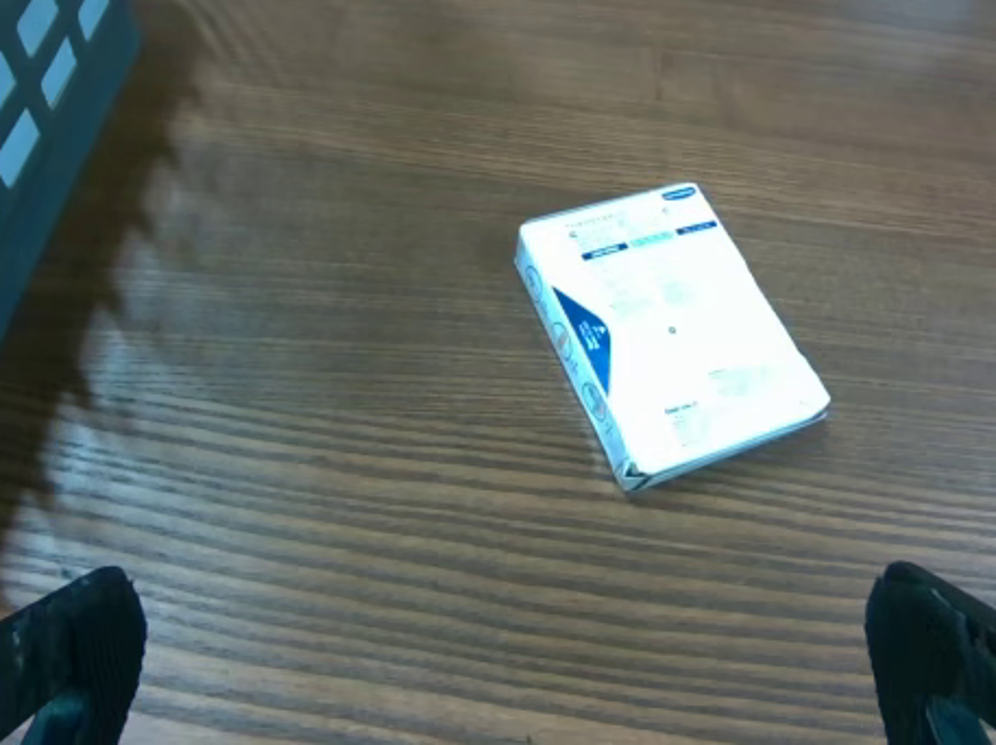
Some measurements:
Q: Along the approach direction, how far must the gripper still advance to reach the white box located at (694, 377)? Use a full sentence.
A: The approach-axis offset between the TCP and the white box located at (694, 377) is 0.150 metres.
Q: Give me the side offset to the white box located at (694, 377), measured from the fingertips. Use a full sentence.
A: To line the gripper up with the white box located at (694, 377), it needs to move 0.065 metres right.
